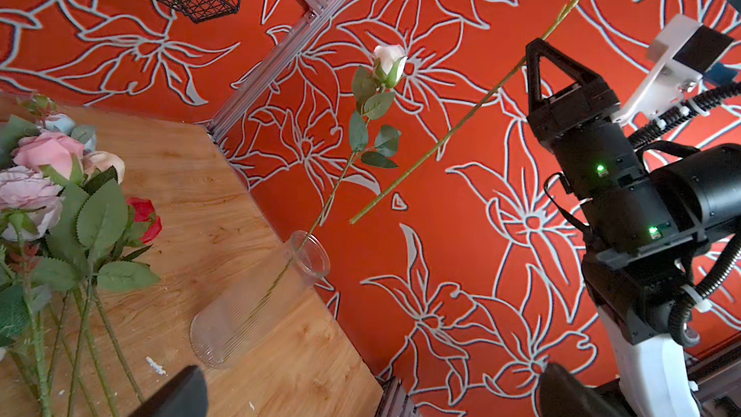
- If they were exactly equal in size, which would fill more of the frame: the pink bloom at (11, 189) or the white rosebud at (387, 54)?
A) the pink bloom
B) the white rosebud
- A)
- A tight bounding box around the vase must grow to also include the white rosebud. Which side edge has to be pushed outward, the left or right one?
A) right
B) left
- A)
- Scanning this photo from top to bottom, which of the white rosebud or the vase do you reach last?
A) the vase
B) the white rosebud
- A)
- Excluding the object nearer the left edge of the view, which one remains, the vase or the pink bloom?
A) the pink bloom
B) the vase
- B)
- Which side of centre, right or left, is the only one the pink bloom is present in?
A) left
B) right
- A)
